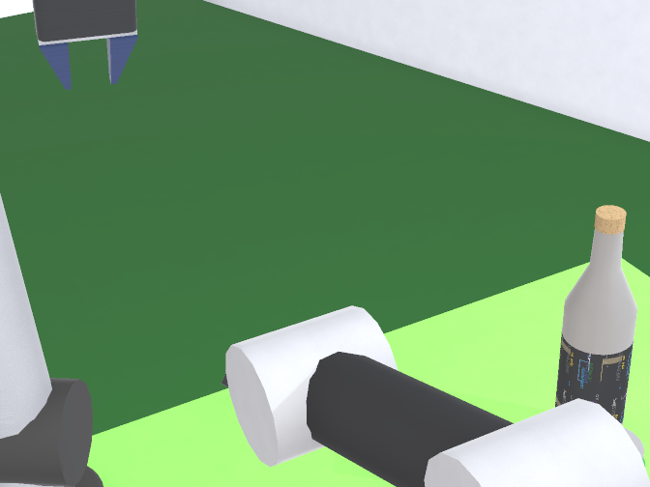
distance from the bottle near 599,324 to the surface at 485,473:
0.633 metres
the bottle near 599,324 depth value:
1.186 metres
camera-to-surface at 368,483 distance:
1.267 metres
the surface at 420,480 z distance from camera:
0.654 metres
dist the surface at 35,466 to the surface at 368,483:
0.365 metres
